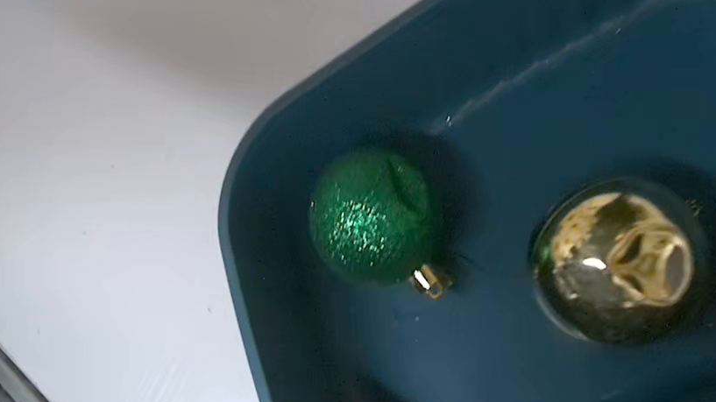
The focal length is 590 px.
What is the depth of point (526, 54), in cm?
27.0
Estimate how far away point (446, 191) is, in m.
0.276
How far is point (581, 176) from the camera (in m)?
0.251
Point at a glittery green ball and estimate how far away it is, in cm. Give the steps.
Pixel: (375, 210)
Edges: (310, 216), (436, 216)
Size in the image = 436 − 310 = 126 px
Physical size ≈ 5.3 cm
Distance = focal length × physical size / size in the image = 590 × 5.3 / 126 = 24.8 cm
